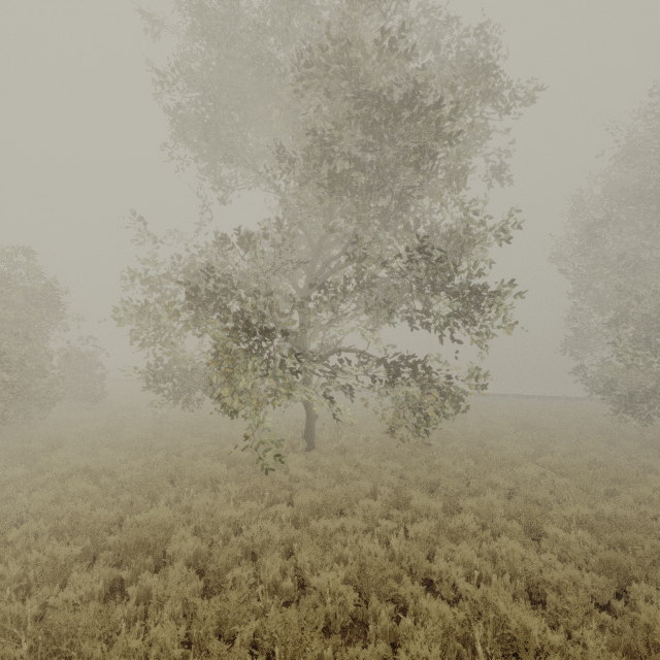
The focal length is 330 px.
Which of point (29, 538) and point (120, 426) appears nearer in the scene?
point (29, 538)

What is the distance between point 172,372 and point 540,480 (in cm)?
1346

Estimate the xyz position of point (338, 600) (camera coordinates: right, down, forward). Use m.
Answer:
(0.12, 3.73, 4.54)

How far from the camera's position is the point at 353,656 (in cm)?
379

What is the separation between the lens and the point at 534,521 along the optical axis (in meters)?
7.06

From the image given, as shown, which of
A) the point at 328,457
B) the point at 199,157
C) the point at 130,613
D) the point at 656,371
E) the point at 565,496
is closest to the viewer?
the point at 130,613

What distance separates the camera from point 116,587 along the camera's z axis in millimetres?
5145

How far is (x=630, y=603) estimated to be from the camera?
517 centimetres

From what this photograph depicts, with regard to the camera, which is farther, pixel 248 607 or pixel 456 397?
pixel 456 397

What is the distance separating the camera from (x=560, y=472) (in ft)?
31.9

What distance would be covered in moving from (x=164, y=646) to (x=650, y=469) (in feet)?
49.4

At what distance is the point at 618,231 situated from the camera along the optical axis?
1716cm

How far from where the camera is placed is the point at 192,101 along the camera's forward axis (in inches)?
424

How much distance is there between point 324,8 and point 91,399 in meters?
20.5

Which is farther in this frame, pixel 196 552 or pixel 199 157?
pixel 199 157

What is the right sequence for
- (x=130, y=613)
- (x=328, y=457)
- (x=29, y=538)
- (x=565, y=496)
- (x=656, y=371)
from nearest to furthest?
(x=130, y=613)
(x=29, y=538)
(x=565, y=496)
(x=328, y=457)
(x=656, y=371)

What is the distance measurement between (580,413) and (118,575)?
94.4ft

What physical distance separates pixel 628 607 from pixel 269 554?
18.2ft

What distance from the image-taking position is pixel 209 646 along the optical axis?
3.48 metres

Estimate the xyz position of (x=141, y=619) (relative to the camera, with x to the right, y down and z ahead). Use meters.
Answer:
(-2.51, 3.85, 4.39)

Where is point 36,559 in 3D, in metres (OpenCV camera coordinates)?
(-4.80, 3.75, 5.40)

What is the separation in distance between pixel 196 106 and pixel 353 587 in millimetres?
12885

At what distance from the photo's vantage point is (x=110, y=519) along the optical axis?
675cm
